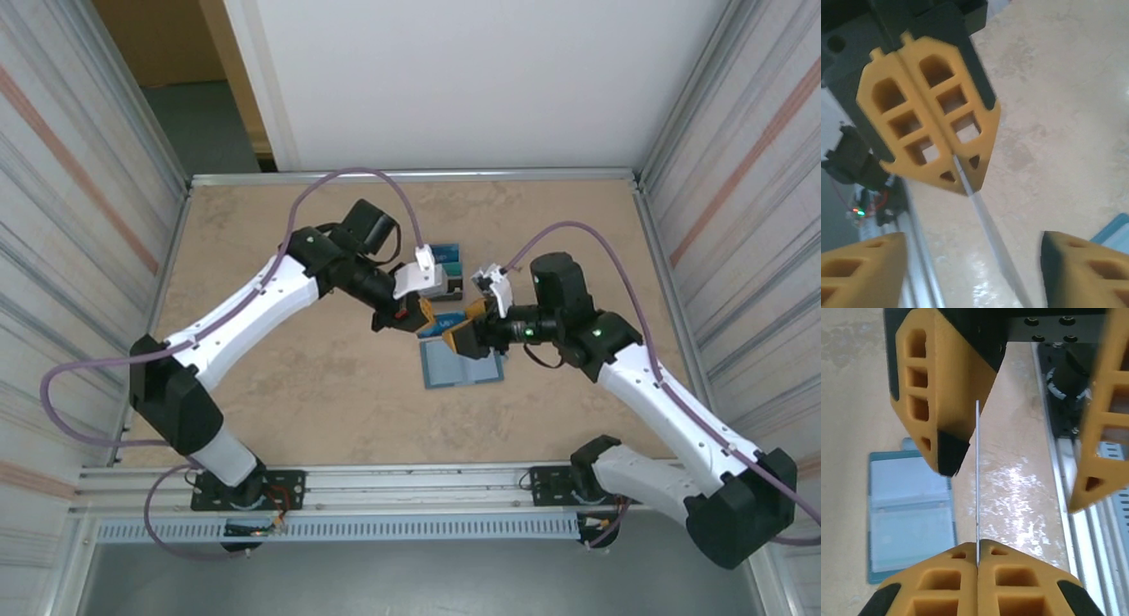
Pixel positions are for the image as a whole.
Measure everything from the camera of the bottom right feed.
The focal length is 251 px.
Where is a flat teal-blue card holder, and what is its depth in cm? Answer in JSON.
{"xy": [909, 513], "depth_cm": 30.9}
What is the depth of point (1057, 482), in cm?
37.2
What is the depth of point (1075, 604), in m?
0.053
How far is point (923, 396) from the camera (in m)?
0.096
